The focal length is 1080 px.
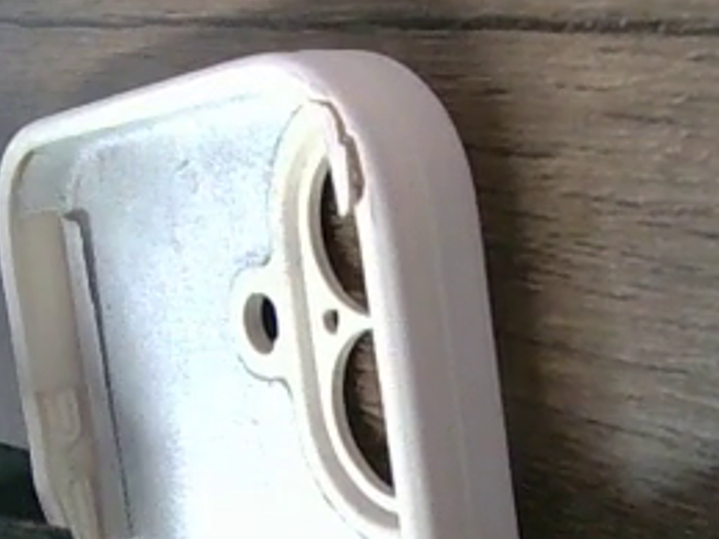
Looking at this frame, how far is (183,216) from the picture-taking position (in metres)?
0.121

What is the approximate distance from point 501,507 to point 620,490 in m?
0.010

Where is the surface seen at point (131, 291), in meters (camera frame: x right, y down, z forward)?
(-0.027, 0.003, 0.133)

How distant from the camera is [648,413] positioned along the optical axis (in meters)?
0.083

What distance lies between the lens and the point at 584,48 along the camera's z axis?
0.272 ft

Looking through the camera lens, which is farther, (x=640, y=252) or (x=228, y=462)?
(x=228, y=462)

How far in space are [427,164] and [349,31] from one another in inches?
0.87

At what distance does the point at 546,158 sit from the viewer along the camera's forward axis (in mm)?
87

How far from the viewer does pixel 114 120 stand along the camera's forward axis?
0.387ft

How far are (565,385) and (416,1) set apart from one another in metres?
0.036

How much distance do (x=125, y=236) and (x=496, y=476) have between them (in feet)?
0.202

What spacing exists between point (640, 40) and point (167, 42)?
0.063 meters

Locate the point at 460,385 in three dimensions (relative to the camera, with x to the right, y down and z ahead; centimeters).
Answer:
(0.8, 0.9, 8.6)

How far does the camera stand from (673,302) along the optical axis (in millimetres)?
80

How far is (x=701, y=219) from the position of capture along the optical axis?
0.077m

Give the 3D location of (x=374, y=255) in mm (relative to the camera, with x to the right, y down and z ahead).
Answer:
(1, -1, 84)

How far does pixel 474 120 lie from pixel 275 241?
25mm

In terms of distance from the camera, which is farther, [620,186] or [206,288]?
[206,288]

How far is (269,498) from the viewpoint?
119 mm

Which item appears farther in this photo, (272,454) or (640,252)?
(272,454)

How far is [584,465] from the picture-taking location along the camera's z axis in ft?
0.292
